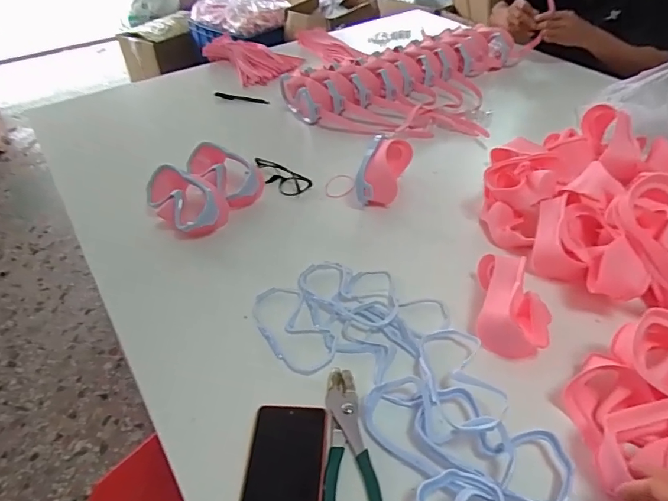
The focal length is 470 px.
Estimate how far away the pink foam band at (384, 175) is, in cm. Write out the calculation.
Edge pixels: (394, 138), (366, 205)
Actual span ≈ 12.2 cm
Apparent span = sqrt((394 - 366)^2 + (205 - 138)^2) = 73 px
Distance = focal length * actual span / apparent span = 470 * 12.2 / 73 = 78.5 cm
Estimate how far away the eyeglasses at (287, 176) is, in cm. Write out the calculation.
Edge pixels: (254, 158), (311, 186)
Actual span ≈ 11.4 cm
Apparent span = sqrt((311 - 254)^2 + (186 - 158)^2) = 64 px
Distance = focal length * actual span / apparent span = 470 * 11.4 / 64 = 83.7 cm
